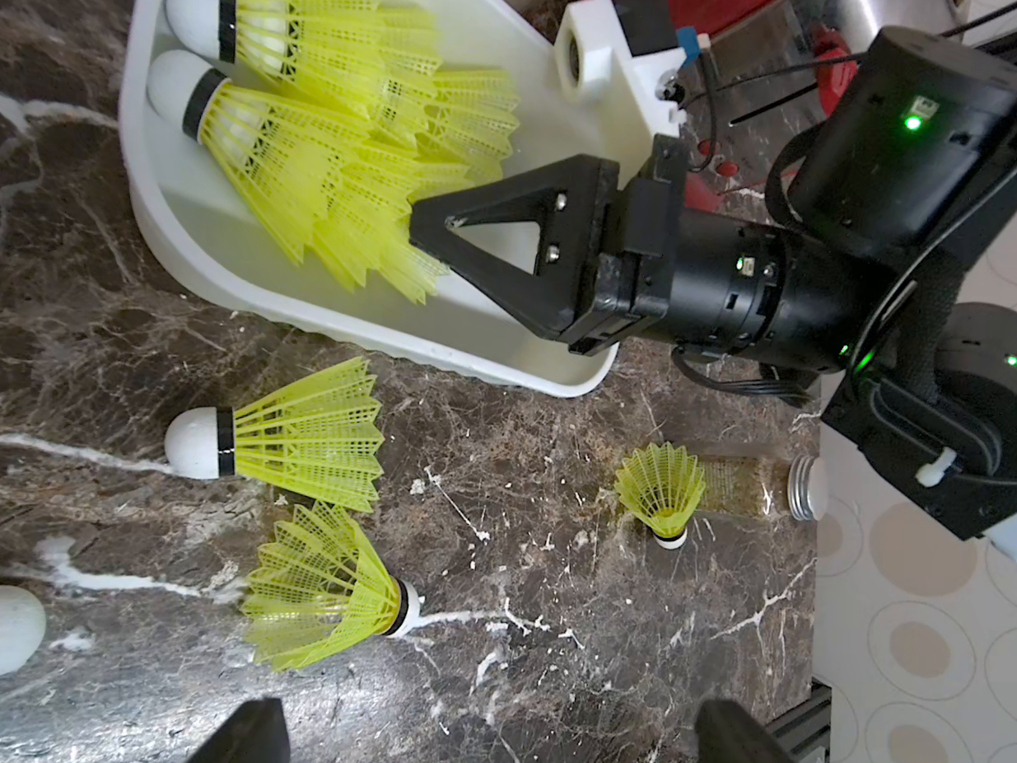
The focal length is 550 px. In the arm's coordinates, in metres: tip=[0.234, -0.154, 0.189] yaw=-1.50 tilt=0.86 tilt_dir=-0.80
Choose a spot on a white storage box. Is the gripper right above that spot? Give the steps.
White storage box: pixel (229, 279)
Going straight down, the gripper lands at: (199, 556)
Offset right in the picture ~ -0.009 m (measured parallel to the ground, though from here the point appears right of the landing spot)
Offset up in the picture ~ 0.094 m
Picture right, in the arm's axes = (cos(yaw), sin(yaw)) = (cos(-1.50), sin(-1.50)) = (0.071, -0.997)
Picture up, in the arm's axes = (-sin(yaw), cos(yaw)) = (0.997, 0.071)
Move = offset right * picture right + offset up * picture up = -0.009 * (0.071, -0.997) + 0.094 * (0.997, 0.071) = (0.093, 0.016) m
Goal = tip + move = (0.234, -0.154) + (0.093, 0.016) = (0.327, -0.138) m
Distance to move = sqrt(0.093**2 + 0.016**2) = 0.094 m
Lined up (within 0.02 m)? 0.094 >= 0.02, so no
